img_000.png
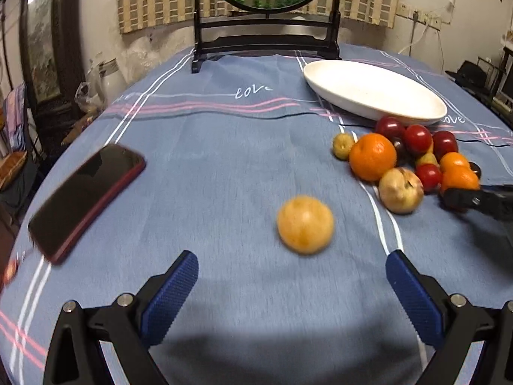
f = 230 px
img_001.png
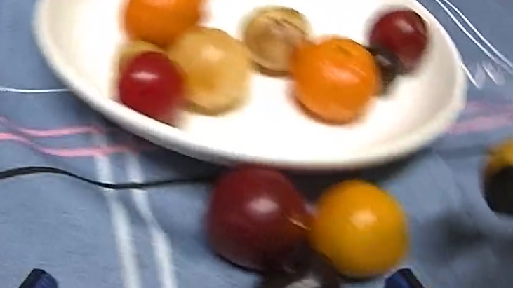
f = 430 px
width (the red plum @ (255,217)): 3.6 cm
